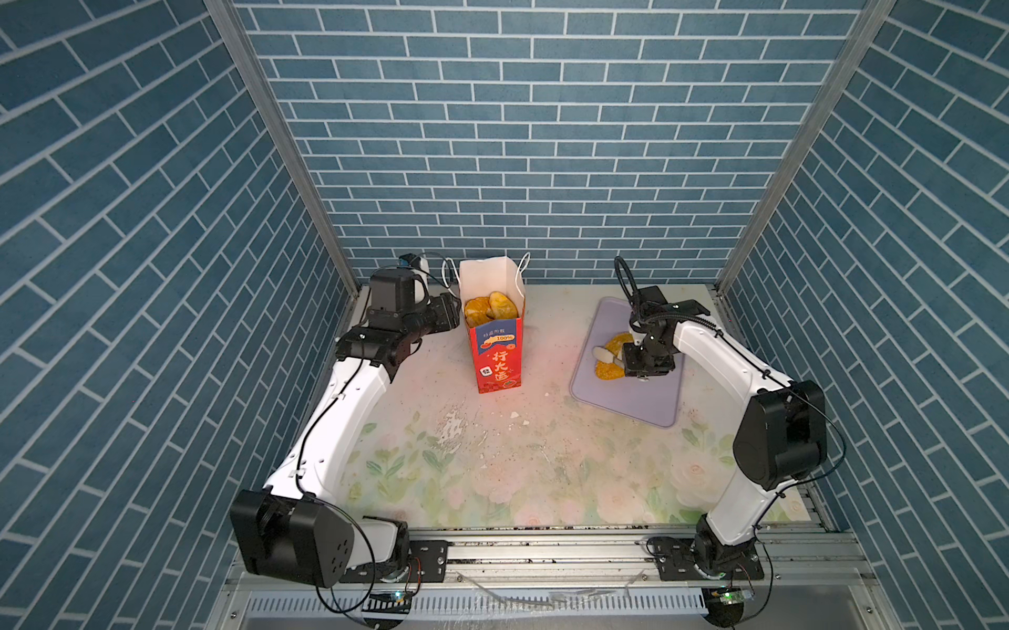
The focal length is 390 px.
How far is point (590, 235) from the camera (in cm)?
114.0
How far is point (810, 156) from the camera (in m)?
0.91
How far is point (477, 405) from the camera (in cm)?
98.2
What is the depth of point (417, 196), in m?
1.04
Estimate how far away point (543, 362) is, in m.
1.07
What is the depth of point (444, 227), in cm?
111.3
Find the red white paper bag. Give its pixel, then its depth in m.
(491, 292), 1.028 m
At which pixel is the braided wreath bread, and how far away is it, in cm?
(475, 315), 96.8 cm
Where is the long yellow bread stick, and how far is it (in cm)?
(500, 307), 98.7 cm
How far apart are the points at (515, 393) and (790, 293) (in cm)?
73.5
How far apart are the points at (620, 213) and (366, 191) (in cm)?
69.0
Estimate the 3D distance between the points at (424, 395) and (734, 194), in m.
0.98
